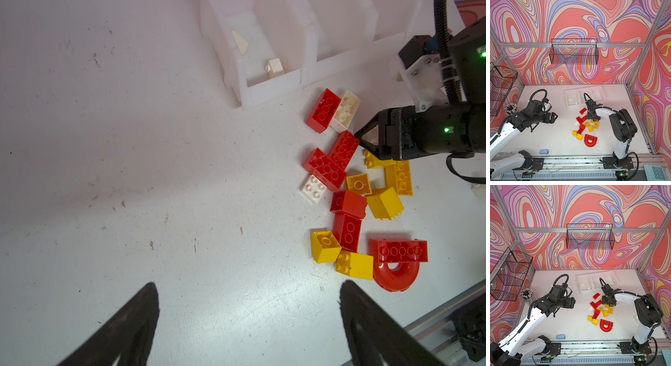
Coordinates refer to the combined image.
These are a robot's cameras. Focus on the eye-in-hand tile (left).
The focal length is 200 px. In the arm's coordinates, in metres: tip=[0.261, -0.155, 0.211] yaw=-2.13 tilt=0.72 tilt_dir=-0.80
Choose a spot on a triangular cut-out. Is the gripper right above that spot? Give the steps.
Triangular cut-out: pixel (370, 136)
Where the gripper would land: (214, 252)
Gap right in the picture ≈ 0.248 m
Gap up in the picture ≈ 0.171 m
Picture right, in the arm's axes = (cos(yaw), sin(yaw)) = (cos(-2.13), sin(-2.13)) = (-0.531, -0.848)
Picture up, in the arm's axes = (-sin(yaw), cos(yaw)) = (0.848, -0.531)
Move = gap right × picture right + gap up × picture up = 0.248 × (-0.531, -0.848) + 0.171 × (0.848, -0.531) = (0.013, -0.301) m
Target = tip + move = (0.261, -0.155) + (0.013, -0.301) = (0.274, -0.456) m
Distance to move = √(0.013² + (-0.301)²) = 0.301 m
Lined up (within 0.02 m)? 0.301 ≥ 0.02, so no
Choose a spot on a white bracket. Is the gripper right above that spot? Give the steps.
White bracket: pixel (423, 79)
Where the gripper would land: (214, 252)
Gap right in the picture ≈ 0.267 m
Gap up in the picture ≈ 0.213 m
Picture right, in the arm's axes = (cos(yaw), sin(yaw)) = (cos(-2.13), sin(-2.13)) = (-0.531, -0.848)
Picture up, in the arm's axes = (-sin(yaw), cos(yaw)) = (0.848, -0.531)
Move = gap right × picture right + gap up × picture up = 0.267 × (-0.531, -0.848) + 0.213 × (0.848, -0.531) = (0.039, -0.340) m
Target = tip + move = (0.261, -0.155) + (0.039, -0.340) = (0.300, -0.495) m
Distance to move = √(0.039² + (-0.340)²) = 0.342 m
Lined up (within 0.02 m)? 0.342 ≥ 0.02, so no
